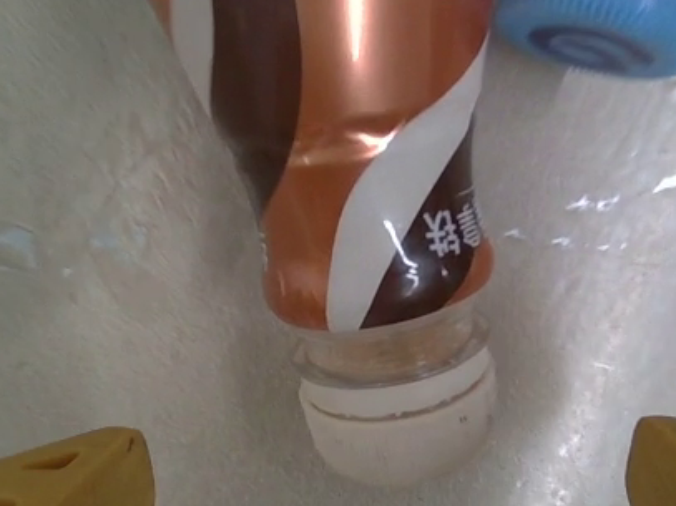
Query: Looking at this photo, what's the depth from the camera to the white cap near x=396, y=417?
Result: roughly 9.6 cm
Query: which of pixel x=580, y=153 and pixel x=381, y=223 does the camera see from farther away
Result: pixel x=580, y=153
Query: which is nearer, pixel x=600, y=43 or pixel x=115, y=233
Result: pixel x=600, y=43
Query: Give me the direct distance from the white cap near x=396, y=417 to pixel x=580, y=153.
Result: roughly 6.4 cm
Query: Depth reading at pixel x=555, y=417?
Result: roughly 12.9 cm
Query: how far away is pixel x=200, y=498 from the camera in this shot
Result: roughly 13.3 cm
